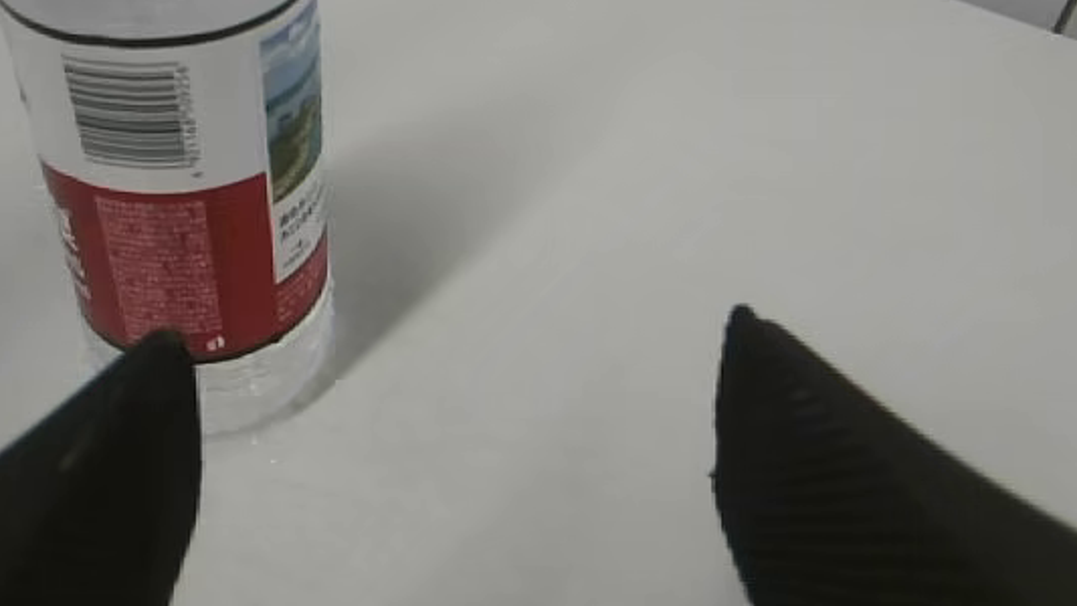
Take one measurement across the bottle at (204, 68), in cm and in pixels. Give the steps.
Actual size ≈ 5.8 cm
Endpoints: (21, 91), (317, 55)
Size in the image = √((317 − 21)² + (91 − 55)²) = 298 px
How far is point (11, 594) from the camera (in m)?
0.071
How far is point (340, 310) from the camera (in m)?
0.297
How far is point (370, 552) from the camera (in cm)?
23.7
